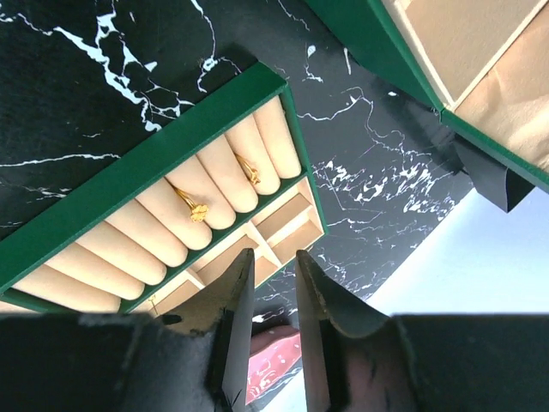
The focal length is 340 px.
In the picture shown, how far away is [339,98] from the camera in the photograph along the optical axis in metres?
0.212

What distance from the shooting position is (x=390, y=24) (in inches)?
4.41

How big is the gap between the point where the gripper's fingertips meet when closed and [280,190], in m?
0.059

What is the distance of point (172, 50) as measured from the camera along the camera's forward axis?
0.133 meters

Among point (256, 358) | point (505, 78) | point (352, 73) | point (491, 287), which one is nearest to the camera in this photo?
point (505, 78)

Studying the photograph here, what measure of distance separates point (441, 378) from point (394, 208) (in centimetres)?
39.3

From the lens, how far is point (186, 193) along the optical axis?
0.163 meters

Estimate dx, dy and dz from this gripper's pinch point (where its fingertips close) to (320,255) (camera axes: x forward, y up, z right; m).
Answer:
(0.214, -0.030, 0.048)

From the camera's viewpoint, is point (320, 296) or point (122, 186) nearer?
point (320, 296)

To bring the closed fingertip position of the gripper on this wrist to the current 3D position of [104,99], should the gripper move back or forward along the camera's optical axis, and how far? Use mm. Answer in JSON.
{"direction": "back", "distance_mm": 19}

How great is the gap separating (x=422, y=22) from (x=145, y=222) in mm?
177

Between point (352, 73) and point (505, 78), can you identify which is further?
point (352, 73)

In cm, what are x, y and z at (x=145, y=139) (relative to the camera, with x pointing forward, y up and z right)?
(15.2, 3.2, -6.0)

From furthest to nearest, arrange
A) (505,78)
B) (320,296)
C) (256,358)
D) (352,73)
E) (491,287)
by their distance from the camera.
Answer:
(491,287) > (256,358) > (352,73) > (505,78) > (320,296)

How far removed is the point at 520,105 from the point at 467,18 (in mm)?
51

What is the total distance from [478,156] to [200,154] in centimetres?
25.2

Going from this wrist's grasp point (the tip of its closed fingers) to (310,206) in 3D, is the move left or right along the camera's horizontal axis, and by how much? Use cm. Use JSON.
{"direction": "right", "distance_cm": 2.5}

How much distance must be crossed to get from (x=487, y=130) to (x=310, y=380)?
16.0cm

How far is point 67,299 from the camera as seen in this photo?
0.519 feet

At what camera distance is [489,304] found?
0.553 m

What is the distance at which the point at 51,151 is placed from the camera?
13.1 cm

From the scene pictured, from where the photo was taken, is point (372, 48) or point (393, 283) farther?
point (393, 283)

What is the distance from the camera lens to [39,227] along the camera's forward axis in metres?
0.140

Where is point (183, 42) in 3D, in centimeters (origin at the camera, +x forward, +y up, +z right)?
(13.3, 6.7, -3.8)

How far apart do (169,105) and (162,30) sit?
31mm

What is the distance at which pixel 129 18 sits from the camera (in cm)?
11.7

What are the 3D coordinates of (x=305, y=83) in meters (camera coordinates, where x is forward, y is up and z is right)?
(0.187, 0.070, 0.016)
